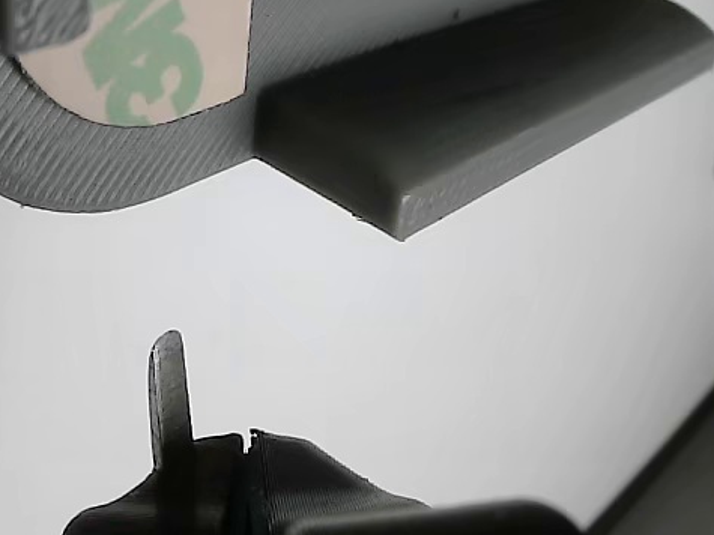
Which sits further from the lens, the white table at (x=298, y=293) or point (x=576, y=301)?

I'd go with point (x=576, y=301).

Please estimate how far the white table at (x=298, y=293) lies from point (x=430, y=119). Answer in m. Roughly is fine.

I get 0.12 m.

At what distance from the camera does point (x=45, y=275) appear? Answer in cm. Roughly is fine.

It's 16 cm away.

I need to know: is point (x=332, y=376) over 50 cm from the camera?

no

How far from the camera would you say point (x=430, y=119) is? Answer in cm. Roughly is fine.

11 cm or so.

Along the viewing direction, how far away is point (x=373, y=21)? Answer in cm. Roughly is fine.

Maybe 12 cm.

